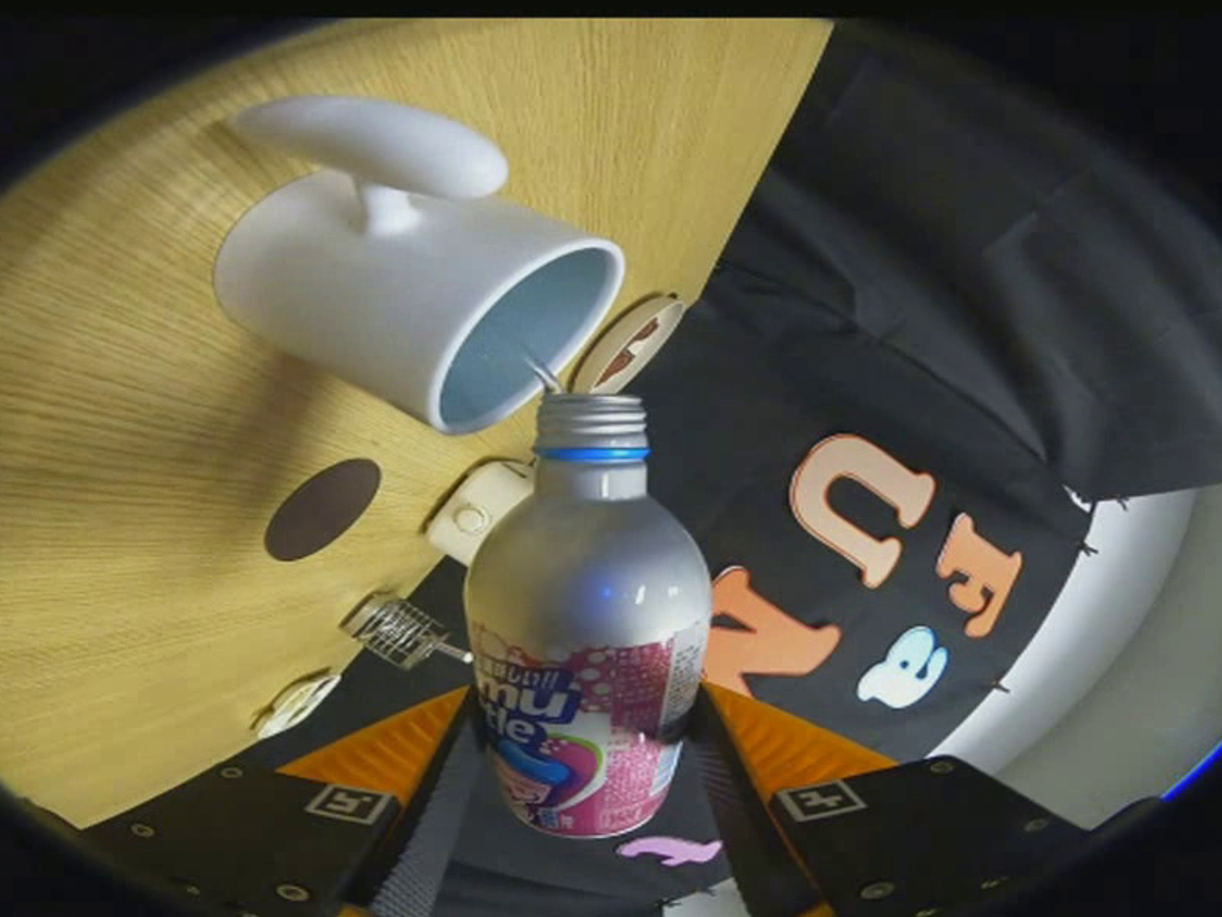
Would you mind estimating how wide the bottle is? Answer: 60 millimetres
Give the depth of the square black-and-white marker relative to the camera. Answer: 68 millimetres
